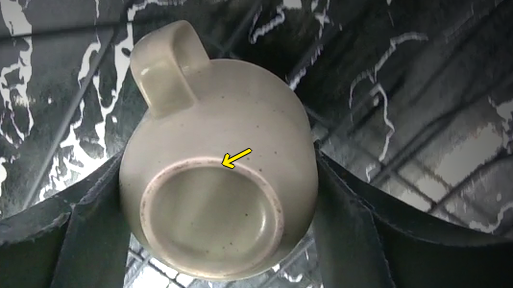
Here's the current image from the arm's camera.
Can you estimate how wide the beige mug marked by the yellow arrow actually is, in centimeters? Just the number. 5.8
